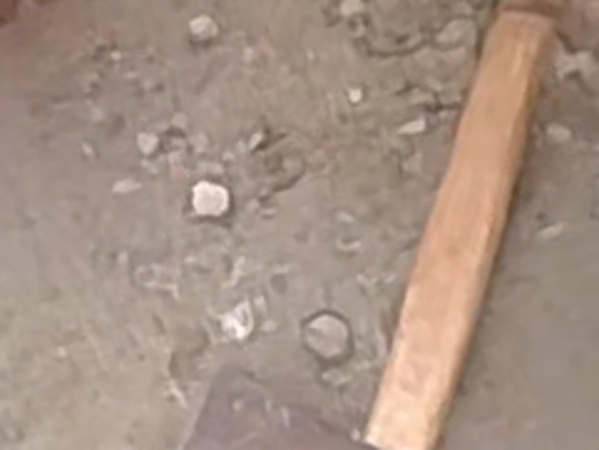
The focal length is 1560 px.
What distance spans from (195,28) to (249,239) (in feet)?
0.337

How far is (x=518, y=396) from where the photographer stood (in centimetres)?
63.6

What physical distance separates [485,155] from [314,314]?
0.319ft

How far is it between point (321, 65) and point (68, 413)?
0.192m

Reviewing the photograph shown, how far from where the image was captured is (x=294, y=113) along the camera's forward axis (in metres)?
0.689

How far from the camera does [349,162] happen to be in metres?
0.674

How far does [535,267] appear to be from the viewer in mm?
655

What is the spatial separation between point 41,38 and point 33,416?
7.00 inches

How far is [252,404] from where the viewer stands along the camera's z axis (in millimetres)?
627

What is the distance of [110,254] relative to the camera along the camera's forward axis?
0.662 meters

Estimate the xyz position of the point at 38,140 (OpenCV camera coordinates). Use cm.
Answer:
(-11.5, -3.7, 68.6)

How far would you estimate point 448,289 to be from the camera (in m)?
0.625

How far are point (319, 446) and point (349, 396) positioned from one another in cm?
3.7

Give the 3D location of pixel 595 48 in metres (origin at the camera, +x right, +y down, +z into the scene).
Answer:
(0.132, -0.079, 0.705)

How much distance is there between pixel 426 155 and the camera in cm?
67.7

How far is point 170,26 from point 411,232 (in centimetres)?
14.6

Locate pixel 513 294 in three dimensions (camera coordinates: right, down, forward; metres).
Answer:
(0.089, 0.029, 0.650)

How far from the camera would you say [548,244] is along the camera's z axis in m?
0.661
